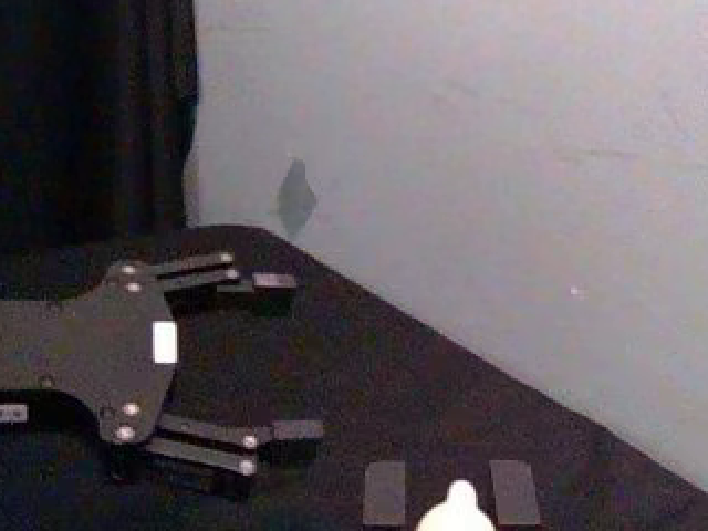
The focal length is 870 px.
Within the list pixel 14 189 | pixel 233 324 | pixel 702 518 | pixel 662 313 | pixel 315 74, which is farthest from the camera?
pixel 14 189

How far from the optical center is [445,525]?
14.2 cm

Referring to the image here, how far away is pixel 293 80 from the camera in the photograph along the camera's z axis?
2.493 ft

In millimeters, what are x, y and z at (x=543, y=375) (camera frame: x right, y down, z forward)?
(125, 72, 572)

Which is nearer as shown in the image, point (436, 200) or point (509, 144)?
point (509, 144)

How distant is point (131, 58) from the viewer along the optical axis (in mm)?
879

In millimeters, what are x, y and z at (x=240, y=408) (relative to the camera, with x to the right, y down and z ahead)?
(-69, 87, 549)

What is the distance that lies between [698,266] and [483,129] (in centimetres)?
17.7

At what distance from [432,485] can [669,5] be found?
0.938ft

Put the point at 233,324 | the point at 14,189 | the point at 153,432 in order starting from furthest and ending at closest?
the point at 14,189 → the point at 233,324 → the point at 153,432

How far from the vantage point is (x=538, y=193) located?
54.5 cm

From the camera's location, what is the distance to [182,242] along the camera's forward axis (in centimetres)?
81.1

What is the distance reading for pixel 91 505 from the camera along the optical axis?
45.7 centimetres

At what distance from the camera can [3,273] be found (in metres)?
0.739

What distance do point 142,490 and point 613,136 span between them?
32.2 cm

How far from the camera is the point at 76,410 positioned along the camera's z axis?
308 mm

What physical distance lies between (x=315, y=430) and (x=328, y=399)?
245 millimetres

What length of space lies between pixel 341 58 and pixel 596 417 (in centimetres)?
34.2

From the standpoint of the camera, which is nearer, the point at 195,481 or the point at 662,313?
the point at 195,481

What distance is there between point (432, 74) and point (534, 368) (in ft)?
0.706

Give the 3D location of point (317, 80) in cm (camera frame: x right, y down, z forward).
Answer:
(-3.0, -15.6, 73.0)

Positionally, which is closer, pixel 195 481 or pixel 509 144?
pixel 195 481

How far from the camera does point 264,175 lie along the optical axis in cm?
83.7
